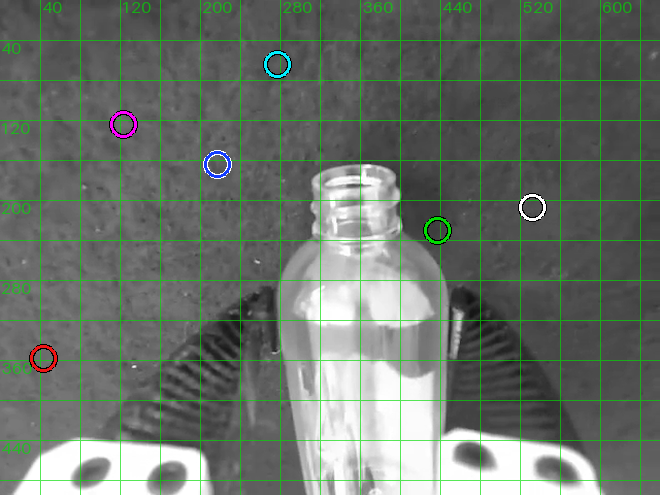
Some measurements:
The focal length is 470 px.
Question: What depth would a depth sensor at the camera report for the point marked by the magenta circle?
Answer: around 0.114 m

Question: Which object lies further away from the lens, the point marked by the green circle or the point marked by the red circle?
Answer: the point marked by the red circle

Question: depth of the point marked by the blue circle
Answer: around 0.117 m

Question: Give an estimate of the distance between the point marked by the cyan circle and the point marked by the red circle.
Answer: around 0.123 m

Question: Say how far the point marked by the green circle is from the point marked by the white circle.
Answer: around 0.024 m

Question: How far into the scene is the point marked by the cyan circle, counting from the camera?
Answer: around 0.105 m

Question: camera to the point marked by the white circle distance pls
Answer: around 0.118 m

